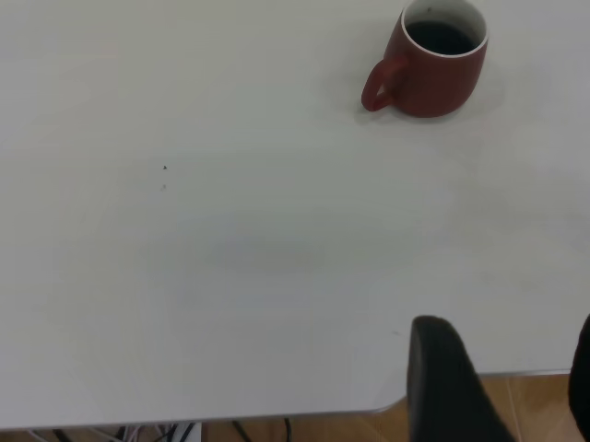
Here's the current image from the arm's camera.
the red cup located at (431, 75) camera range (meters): 0.517
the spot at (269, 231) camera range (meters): 0.527
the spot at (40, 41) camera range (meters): 0.625
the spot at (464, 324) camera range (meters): 0.489
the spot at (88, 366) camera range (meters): 0.471
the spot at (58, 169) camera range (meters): 0.554
